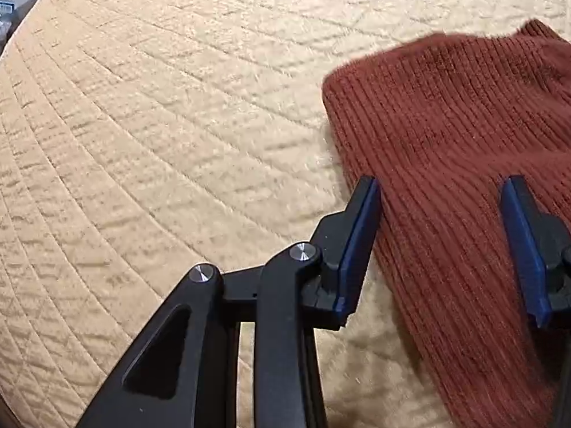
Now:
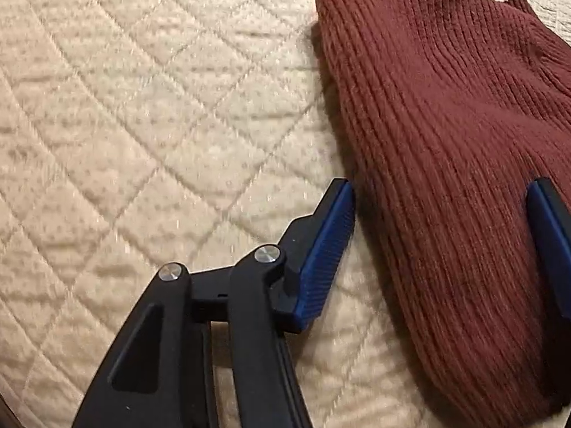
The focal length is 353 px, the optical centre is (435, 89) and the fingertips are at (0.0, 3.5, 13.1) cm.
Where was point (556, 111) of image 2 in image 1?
out of view
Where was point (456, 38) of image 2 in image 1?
[464, 89]
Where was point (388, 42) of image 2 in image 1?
[390, 121]
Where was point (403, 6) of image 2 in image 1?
[403, 74]
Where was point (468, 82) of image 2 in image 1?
[477, 134]
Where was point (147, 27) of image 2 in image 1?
[194, 162]
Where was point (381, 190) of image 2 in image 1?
[391, 275]
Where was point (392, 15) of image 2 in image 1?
[392, 90]
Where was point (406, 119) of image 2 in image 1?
[406, 197]
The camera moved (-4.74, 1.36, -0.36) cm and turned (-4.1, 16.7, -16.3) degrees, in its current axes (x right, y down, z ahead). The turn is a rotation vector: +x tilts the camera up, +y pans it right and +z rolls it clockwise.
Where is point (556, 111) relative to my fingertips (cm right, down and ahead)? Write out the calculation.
Same point in image 1: out of view, so can't triangulate
Estimated depth ≈ 17.5 cm
Right of the camera ≈ 6.2 cm
Down from the camera ≈ 1.1 cm
Offset = (right, down, depth) − fingertips = (6.2, 1.1, 17.5) − (0.0, 3.5, 13.1) = (6.2, -2.4, 4.4) cm
Between the fingers? no
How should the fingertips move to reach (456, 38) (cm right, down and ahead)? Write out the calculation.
Same point in image 1: (464, 89)
Lens distortion: small
Without the rotation = (464, 89) rotated by (4.1, -16.7, 16.3) degrees = (364, 57)
Shift in x = 364 − 456 = -92 px
Pixels from centre = 364 − 435 = -71 px
Depth = (focal length × move right − pixels from centre × move ahead) ÷ shift = (353 × (-4.74) − (-71) × (-0.36)) ÷ (-92) = (-1673.22 − 25.56) ÷ (-92) = -1698.78 ÷ (-92) = 18.5 cm
Right of the camera = (x − centre x) × depth ÷ focal length = (456 − 435) × 18.5 ÷ 353 = 1.1 cm
Down from the camera = (y − centre y) × depth ÷ focal length = (38 − 89) × 18.5 ÷ 353 = -2.7 cm
Offset = (right, down, depth) − fingertips = (1.1, -2.7, 18.5) − (0.0, 3.5, 13.1) = (1.1, -6.2, 5.4) cm
Between the fingers? no
